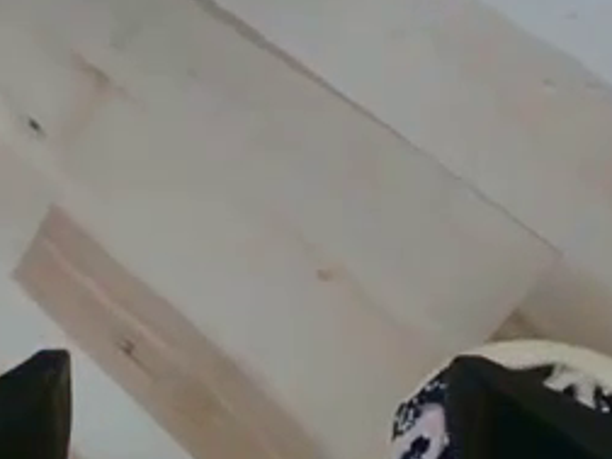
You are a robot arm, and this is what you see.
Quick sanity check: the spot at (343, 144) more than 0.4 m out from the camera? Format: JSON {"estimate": false}
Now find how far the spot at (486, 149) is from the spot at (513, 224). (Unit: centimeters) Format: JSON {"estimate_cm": 2.3}
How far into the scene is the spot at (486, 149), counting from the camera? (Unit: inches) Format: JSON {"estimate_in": 9.6}
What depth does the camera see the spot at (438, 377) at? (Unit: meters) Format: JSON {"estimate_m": 0.227}
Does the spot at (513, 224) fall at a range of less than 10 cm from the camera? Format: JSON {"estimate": false}
